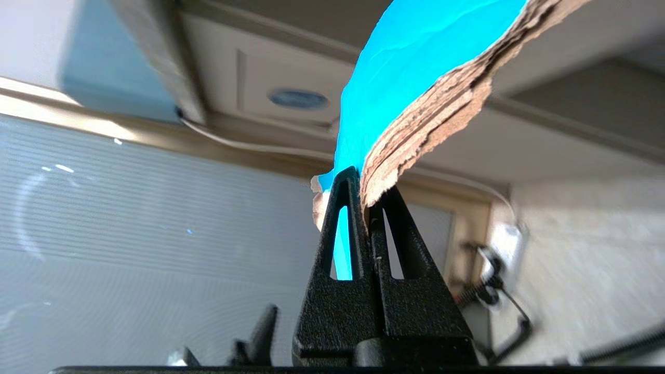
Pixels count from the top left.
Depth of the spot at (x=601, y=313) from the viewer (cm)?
66.6
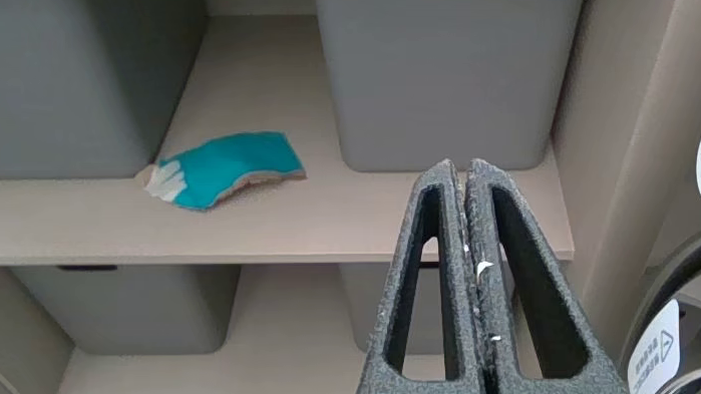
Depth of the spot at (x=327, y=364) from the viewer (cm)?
104.5
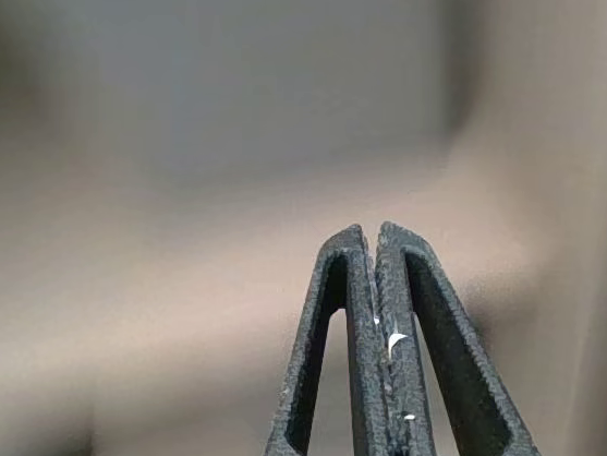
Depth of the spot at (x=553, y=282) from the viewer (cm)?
40.8
